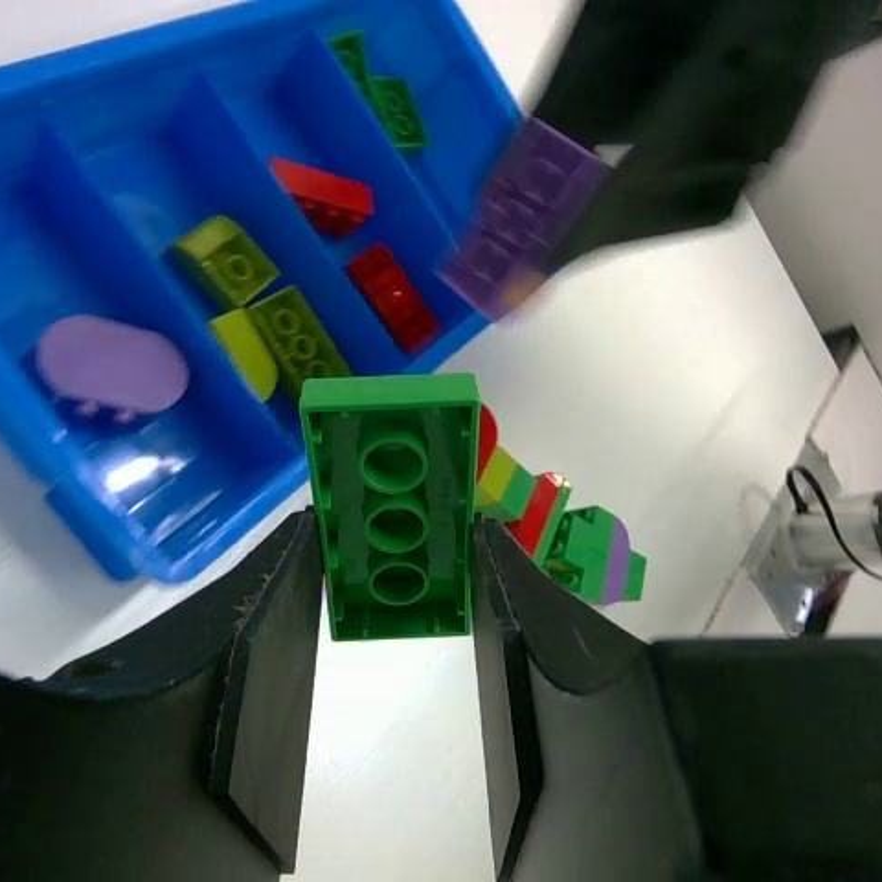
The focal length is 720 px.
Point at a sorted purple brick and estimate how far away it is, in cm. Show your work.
Position in the image: (546, 175)
Edge pixels: (464, 298), (570, 139)
Apparent size = √((570 - 464)² + (298 - 139)²) = 191 px
True size ≈ 6.8 cm
Depth = focal length · true size / apparent size = 720 · 6.8 / 191 = 25.6 cm
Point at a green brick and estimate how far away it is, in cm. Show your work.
Position in the image: (388, 440)
Edge pixels: (317, 510), (471, 504)
Apparent size = √((471 - 317)² + (510 - 504)²) = 154 px
True size ≈ 3.0 cm
Depth = focal length · true size / apparent size = 720 · 3.0 / 154 = 14.0 cm
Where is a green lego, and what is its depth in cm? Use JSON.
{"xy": [305, 353], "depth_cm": 39.1}
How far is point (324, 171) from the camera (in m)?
0.41
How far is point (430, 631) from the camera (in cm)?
16.4
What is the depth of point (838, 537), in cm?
63.5
